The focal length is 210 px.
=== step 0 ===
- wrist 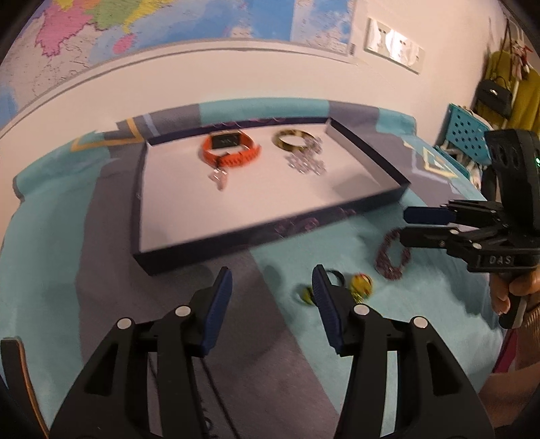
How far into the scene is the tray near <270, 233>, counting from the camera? 16.2 cm
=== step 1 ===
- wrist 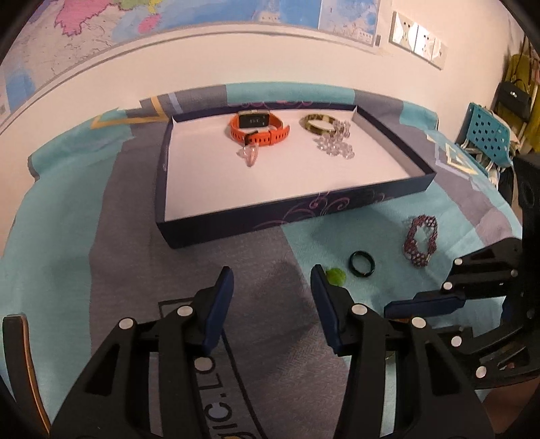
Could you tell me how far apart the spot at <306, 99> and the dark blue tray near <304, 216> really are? 27.0 cm
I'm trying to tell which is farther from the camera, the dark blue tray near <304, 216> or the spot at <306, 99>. The spot at <306, 99>
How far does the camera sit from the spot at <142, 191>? 17.7 cm
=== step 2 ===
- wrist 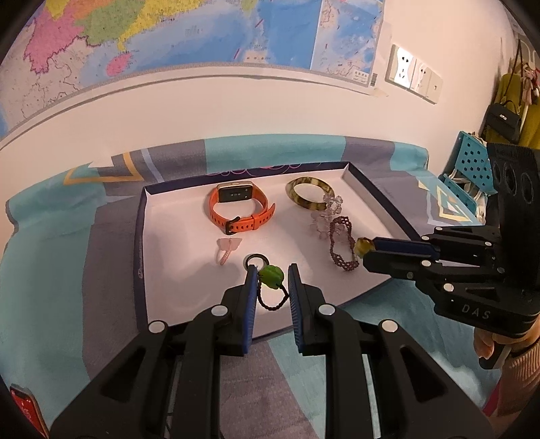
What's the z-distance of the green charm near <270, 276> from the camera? 12.8 cm
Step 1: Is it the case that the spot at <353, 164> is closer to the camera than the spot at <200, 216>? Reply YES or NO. NO
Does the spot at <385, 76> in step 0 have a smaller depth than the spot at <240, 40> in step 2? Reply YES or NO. NO
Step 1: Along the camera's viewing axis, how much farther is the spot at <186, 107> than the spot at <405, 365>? 22.6 cm
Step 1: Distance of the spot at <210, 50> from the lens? 23.4 cm
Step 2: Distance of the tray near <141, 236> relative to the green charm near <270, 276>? 13.3 cm
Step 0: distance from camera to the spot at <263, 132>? 29.1 cm
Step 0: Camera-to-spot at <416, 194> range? 25.3 cm
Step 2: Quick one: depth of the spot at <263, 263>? 19.3 cm
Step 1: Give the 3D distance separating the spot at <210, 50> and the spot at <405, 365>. 39.3 cm
